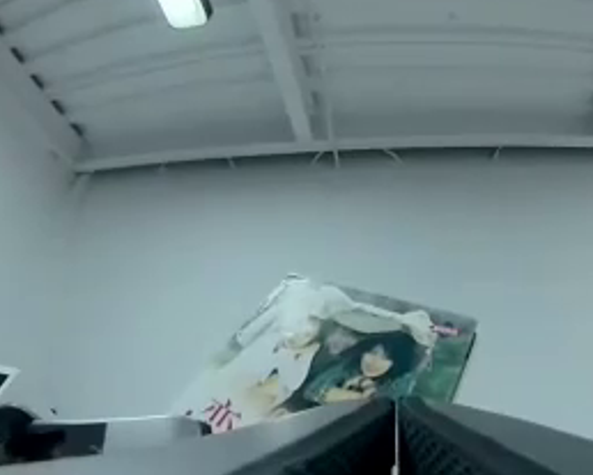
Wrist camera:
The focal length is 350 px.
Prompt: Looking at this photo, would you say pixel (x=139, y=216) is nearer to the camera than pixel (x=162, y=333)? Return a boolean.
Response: False

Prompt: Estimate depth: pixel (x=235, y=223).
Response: Approximately 2.46 m.

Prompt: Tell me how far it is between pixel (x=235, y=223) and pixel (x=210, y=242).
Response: Approximately 0.21 m.

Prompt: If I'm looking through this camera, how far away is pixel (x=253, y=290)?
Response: Approximately 2.12 m.

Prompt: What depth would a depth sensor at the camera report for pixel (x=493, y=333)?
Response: Approximately 1.56 m.

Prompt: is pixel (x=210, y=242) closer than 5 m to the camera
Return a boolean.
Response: True

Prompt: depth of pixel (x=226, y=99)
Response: Approximately 2.48 m.

